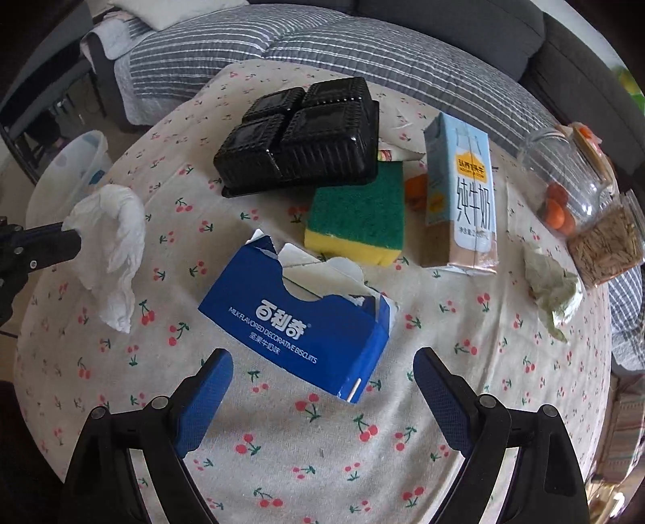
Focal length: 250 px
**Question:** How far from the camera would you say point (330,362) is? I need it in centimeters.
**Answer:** 12.3 cm.

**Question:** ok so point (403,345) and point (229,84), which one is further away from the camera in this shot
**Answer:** Point (229,84).

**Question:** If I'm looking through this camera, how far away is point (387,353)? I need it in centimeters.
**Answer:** 14.7 cm.

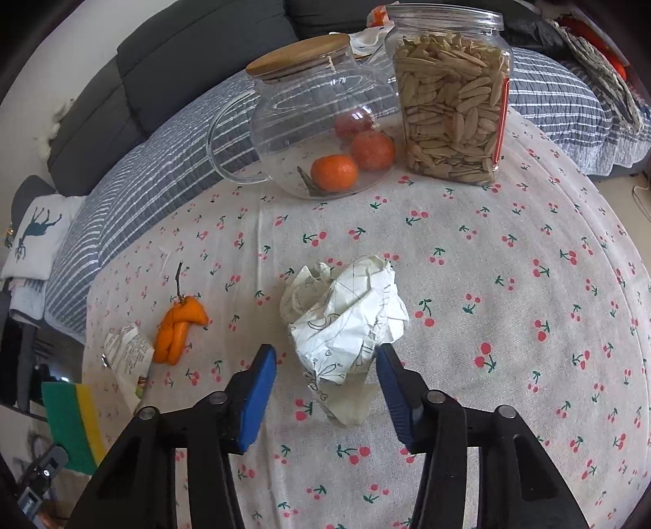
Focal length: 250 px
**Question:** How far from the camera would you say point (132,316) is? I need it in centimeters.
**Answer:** 24.1 cm.

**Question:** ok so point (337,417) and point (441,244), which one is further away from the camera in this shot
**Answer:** Point (441,244).

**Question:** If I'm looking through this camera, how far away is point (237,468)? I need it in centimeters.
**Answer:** 13.4 cm.

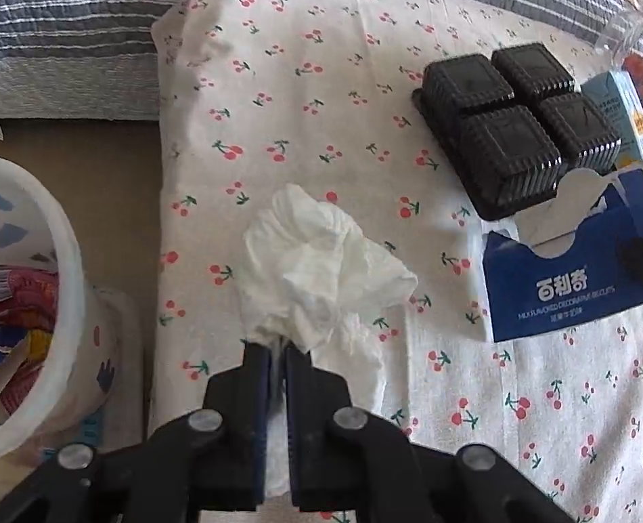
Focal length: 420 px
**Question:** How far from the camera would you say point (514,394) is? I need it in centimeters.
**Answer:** 19.8 cm.

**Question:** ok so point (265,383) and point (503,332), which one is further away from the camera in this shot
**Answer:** Point (503,332).

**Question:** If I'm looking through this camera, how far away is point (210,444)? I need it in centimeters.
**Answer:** 7.3 cm.

